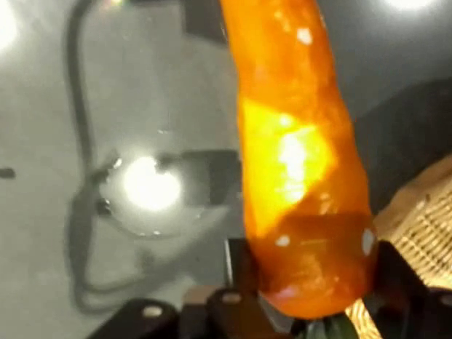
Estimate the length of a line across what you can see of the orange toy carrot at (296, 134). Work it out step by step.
True size ≈ 3.2 cm
Endpoints: (239, 142), (352, 127)
Size in the image = sqrt((352 - 239)^2 + (142 - 127)^2) = 114 px
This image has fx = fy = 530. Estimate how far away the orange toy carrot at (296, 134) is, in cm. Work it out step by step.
Distance = focal length * true size / size in the image = 530 * 3.2 / 114 = 14.9 cm
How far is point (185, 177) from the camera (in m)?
0.276
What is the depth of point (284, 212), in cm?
14.8
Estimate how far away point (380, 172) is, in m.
0.291
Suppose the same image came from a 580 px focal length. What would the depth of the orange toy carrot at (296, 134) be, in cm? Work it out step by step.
Distance = focal length * true size / size in the image = 580 * 3.2 / 114 = 16.3 cm
